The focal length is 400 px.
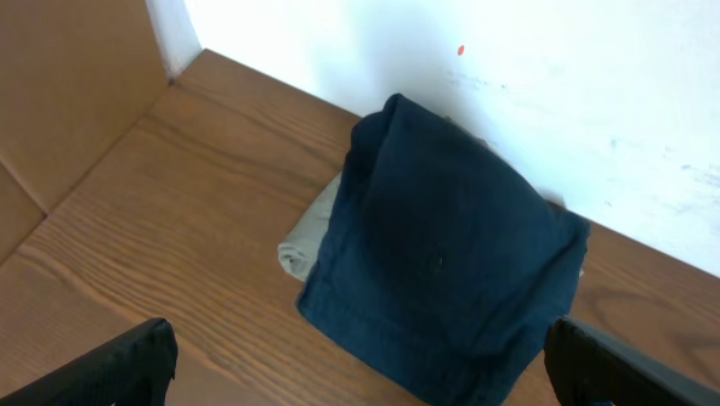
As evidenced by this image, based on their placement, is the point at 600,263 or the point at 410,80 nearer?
the point at 410,80

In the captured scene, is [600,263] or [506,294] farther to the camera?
[600,263]

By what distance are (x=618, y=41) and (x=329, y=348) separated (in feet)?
1.259

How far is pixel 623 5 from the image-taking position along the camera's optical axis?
0.936ft

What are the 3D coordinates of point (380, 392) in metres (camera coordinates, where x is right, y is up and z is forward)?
(0.021, -0.193, 0.404)

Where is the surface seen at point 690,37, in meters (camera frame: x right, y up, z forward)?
(0.241, 0.121, 0.282)

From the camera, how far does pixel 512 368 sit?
383 mm

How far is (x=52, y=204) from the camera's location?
45.5 centimetres

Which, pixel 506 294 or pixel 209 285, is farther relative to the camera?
pixel 209 285

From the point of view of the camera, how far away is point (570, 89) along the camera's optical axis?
360mm

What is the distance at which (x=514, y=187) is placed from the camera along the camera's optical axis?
0.412 m

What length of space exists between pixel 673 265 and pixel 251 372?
51.6 centimetres

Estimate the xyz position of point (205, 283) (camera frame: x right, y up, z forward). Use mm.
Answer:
(-171, -89, 437)

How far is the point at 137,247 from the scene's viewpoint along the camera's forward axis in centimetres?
44.9

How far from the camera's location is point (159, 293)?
0.429 metres

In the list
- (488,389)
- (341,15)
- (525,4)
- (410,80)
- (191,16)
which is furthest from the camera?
(191,16)

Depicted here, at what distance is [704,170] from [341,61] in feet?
1.268

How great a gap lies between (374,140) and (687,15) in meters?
0.273

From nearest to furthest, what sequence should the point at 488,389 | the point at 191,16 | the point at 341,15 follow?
the point at 488,389 < the point at 341,15 < the point at 191,16

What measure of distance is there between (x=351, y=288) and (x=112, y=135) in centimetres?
36.2

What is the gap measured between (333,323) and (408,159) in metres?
0.180

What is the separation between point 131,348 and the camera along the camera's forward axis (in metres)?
0.078

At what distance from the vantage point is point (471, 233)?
392 millimetres
